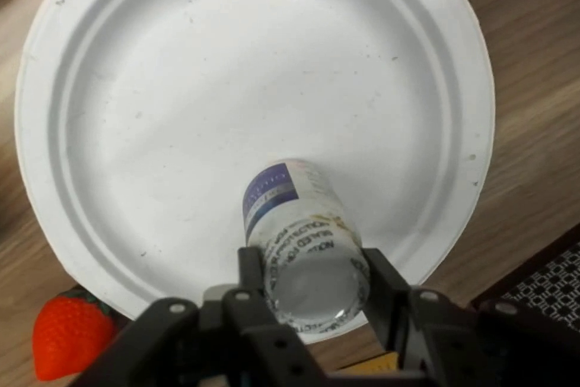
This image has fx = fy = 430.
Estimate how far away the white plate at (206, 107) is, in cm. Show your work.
Real span ≈ 21.6 cm
Edge pixels: (18, 159), (490, 159)
Span in the image = 490 − 18 = 472 px
Distance from the camera = focal length × real span ÷ span in the image = 430 × 21.6 ÷ 472 = 19.7 cm
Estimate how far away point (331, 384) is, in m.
0.086
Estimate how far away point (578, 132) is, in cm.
21.1
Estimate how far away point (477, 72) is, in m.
0.184
